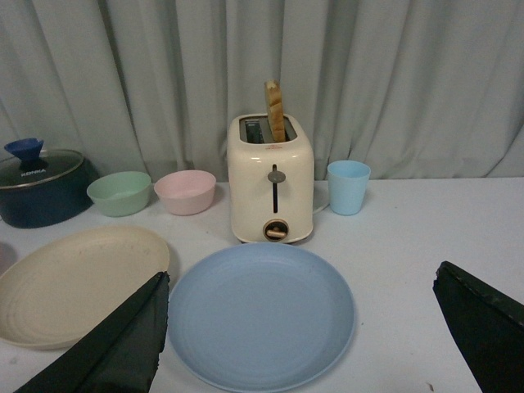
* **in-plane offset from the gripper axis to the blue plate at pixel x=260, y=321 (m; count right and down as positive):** -0.011, 0.257
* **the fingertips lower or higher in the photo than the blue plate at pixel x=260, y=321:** higher
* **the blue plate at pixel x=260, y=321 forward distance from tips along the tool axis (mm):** 194
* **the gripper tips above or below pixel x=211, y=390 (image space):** above
